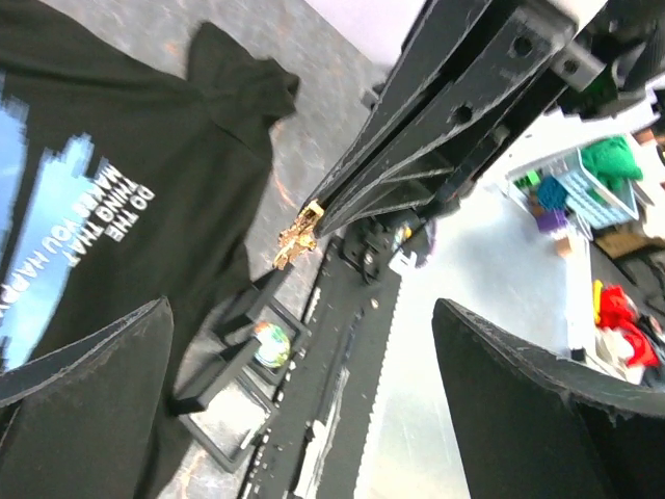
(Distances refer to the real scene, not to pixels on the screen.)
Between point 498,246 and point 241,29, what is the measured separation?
0.52m

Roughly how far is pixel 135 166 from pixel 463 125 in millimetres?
330

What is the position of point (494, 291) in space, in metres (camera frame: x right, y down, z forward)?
(0.252, 0.066, 0.721)

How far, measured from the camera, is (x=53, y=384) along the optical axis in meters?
0.08

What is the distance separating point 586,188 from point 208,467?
0.87 m

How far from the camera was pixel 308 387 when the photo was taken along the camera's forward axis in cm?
45.6

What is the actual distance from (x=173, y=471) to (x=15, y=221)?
0.759ft

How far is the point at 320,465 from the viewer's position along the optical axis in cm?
43.3

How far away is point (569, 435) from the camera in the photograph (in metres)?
0.07

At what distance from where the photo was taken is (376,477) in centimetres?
46.9

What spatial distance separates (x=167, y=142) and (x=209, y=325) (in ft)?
0.62

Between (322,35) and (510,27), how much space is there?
1.820 ft

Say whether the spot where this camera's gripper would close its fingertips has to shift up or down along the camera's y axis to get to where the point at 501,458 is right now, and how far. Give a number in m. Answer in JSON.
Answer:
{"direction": "down", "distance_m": 0.026}

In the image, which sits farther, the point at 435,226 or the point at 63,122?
the point at 435,226

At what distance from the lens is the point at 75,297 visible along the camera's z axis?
1.135ft

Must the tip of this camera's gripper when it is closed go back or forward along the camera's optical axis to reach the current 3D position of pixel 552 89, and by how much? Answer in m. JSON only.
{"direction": "forward", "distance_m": 0.055}

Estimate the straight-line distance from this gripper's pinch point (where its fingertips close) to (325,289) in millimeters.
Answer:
365

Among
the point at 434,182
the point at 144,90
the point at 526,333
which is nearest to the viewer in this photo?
the point at 434,182

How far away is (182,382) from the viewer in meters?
0.38

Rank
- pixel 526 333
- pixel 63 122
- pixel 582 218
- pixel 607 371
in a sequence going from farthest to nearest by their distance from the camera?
pixel 582 218 → pixel 607 371 → pixel 526 333 → pixel 63 122

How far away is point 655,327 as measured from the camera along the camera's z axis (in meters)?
1.20

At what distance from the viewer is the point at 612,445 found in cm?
6.4

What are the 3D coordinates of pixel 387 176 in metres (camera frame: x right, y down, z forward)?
(0.024, -0.032, 0.201)

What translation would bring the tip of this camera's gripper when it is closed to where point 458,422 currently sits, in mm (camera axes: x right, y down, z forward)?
(45, 28, -25)

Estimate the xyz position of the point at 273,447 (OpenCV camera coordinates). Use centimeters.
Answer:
(-5.5, 18.4, 41.2)

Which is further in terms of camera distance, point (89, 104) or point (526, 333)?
point (526, 333)

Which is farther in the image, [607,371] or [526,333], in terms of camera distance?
[607,371]
